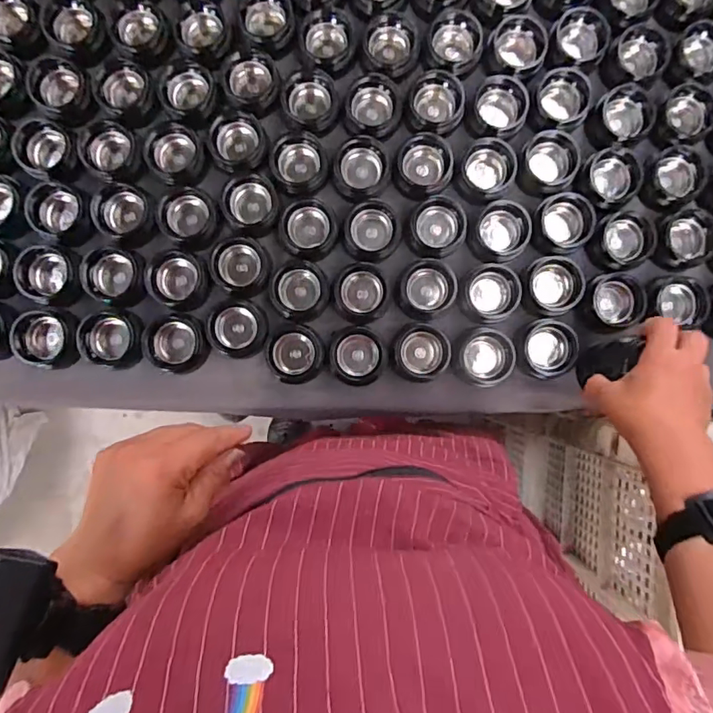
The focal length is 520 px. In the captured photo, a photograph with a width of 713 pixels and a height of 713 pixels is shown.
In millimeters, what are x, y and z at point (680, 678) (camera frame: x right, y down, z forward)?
(143, 142, 231)

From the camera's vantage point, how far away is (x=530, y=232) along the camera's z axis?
574 millimetres

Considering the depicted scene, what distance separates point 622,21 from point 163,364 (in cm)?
65.7

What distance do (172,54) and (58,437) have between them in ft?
3.782

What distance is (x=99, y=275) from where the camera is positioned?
1.875ft

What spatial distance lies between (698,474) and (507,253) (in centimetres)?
30.5

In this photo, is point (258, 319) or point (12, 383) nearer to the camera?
point (258, 319)

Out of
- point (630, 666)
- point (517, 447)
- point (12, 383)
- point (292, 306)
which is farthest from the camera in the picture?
point (12, 383)

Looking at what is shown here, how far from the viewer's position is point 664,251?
0.588 meters

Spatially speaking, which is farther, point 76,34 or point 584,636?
point 76,34

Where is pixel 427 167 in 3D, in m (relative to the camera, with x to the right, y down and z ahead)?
(0.081, -0.217, 0.600)

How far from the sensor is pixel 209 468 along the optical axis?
36.1 cm

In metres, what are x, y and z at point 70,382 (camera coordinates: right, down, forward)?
(-0.798, 0.073, 1.457)

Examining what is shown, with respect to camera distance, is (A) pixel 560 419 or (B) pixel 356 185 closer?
(B) pixel 356 185

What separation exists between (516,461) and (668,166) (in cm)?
59.3

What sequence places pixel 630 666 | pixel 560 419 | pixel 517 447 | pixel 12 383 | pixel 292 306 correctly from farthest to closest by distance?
pixel 12 383 > pixel 517 447 > pixel 560 419 > pixel 292 306 > pixel 630 666

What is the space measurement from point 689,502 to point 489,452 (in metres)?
0.174

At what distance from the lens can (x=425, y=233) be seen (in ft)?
1.952

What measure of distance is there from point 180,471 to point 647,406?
0.384m

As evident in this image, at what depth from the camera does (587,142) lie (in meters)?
0.613

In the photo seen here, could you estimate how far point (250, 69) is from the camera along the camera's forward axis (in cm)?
58.3

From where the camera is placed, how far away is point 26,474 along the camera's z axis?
52.51 inches

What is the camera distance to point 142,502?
0.323 m
